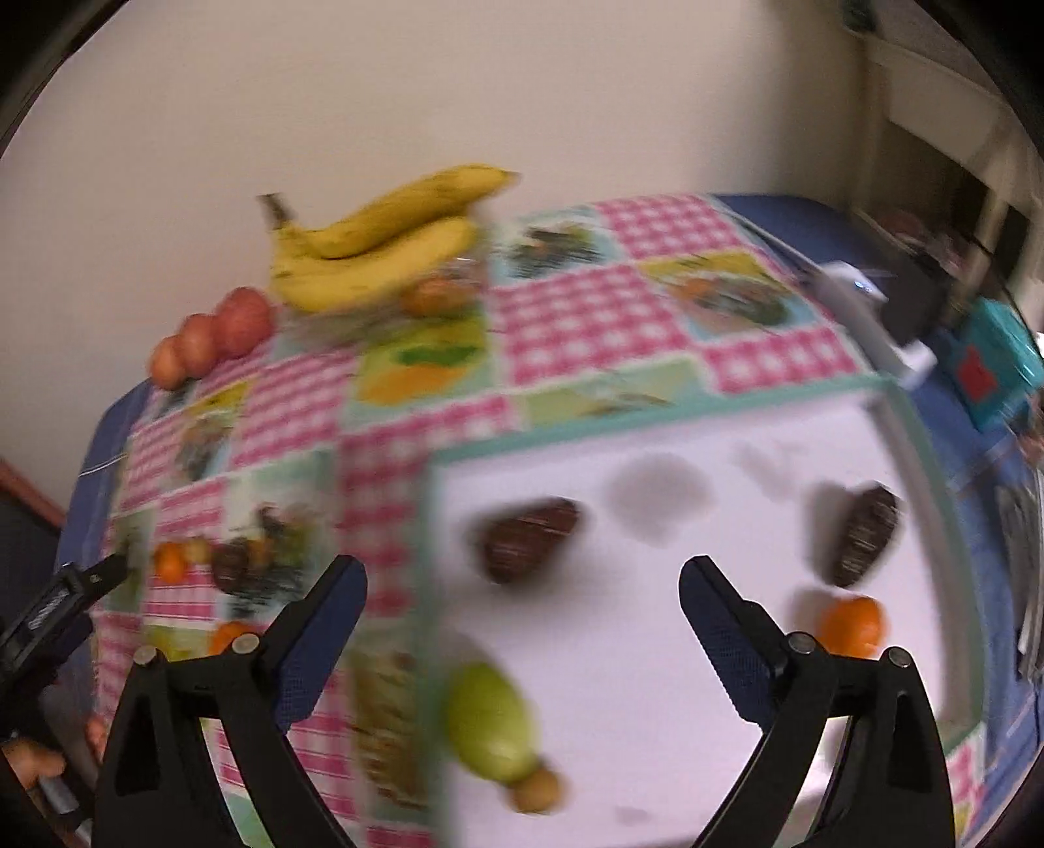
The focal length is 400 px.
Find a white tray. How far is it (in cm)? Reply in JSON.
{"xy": [643, 731], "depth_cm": 14.2}
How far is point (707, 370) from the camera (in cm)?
22.8
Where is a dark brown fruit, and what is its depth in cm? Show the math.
Position in the image: (520, 543)
Edge pixels: (482, 560), (580, 518)
Size in pixels = sqrt((580 - 482)^2 + (560 - 518)^2) = 107 px
Actual size ≈ 5.0 cm
Distance = focal length * actual size / size in pixels = 400 * 5.0 / 107 = 18.7 cm
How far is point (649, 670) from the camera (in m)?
0.16
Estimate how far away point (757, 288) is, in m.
0.26
